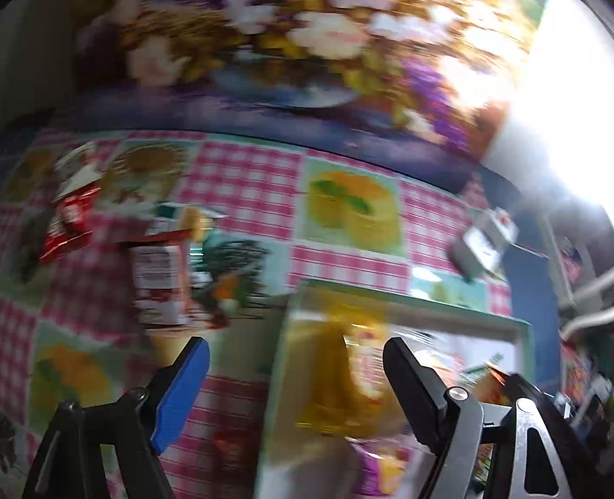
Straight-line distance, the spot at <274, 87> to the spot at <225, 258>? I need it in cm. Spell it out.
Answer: Twenty centimetres
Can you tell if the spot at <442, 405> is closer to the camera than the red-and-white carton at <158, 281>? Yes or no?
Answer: Yes
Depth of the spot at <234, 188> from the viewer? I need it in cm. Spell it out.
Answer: Twenty-six centimetres
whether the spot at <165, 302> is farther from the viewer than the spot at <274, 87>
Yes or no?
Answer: No
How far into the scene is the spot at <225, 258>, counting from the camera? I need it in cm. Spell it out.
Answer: Twenty-two centimetres
